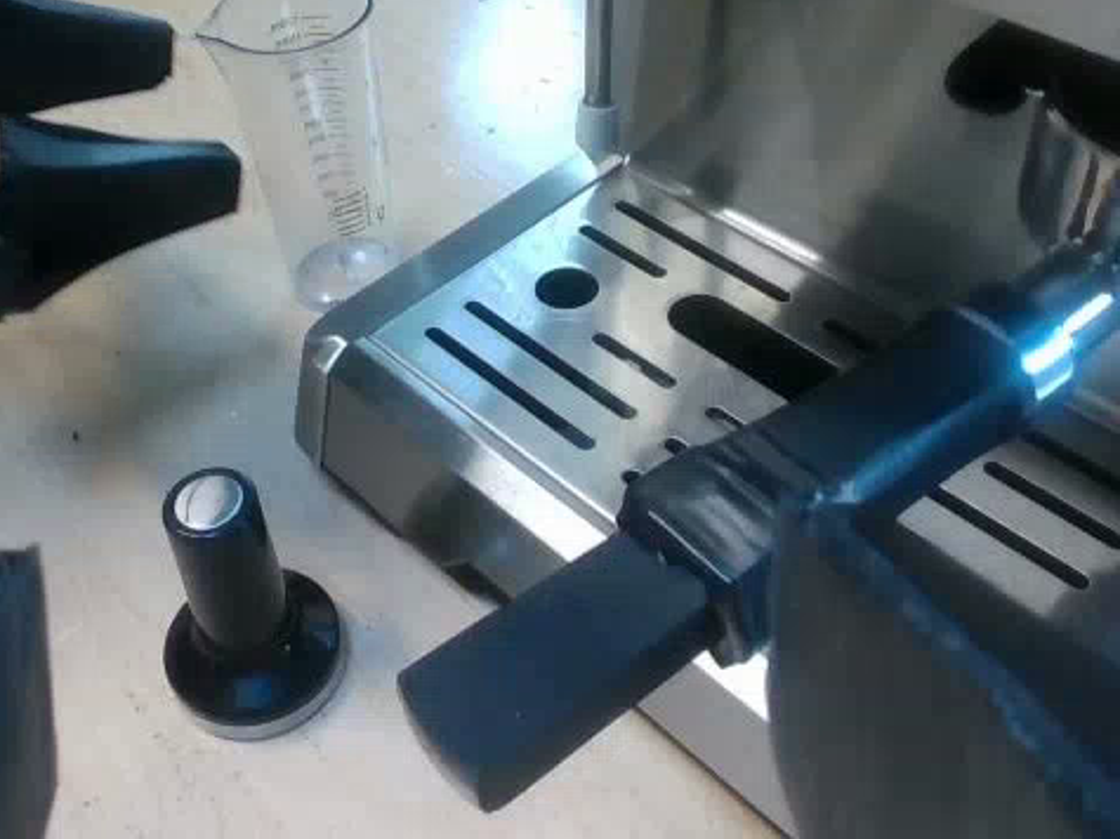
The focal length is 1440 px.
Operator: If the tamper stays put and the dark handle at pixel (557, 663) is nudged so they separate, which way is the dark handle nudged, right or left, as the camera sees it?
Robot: Right
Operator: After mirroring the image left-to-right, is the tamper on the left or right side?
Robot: Right
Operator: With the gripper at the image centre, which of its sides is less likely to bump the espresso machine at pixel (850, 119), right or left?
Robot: Left
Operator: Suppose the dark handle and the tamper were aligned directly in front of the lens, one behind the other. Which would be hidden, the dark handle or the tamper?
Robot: The tamper
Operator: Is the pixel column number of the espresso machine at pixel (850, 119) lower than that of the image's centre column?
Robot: No
